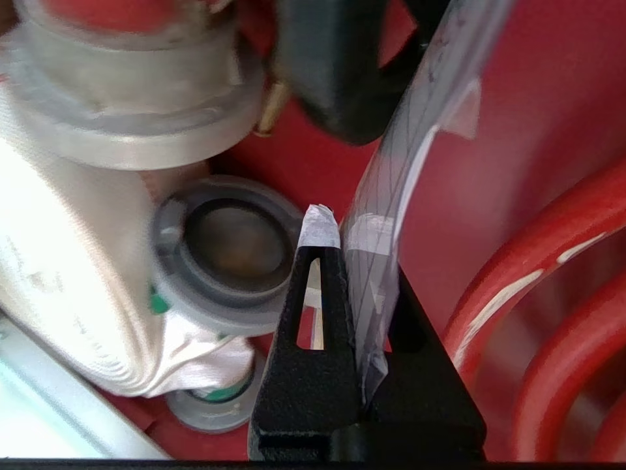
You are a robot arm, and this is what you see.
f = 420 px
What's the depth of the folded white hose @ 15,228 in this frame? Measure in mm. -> around 255 mm
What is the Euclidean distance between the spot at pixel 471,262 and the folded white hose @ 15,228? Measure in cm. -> around 27.0 cm
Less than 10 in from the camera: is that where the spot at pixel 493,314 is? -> yes
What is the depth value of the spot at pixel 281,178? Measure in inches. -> around 11.0 in
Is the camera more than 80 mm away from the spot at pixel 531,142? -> yes
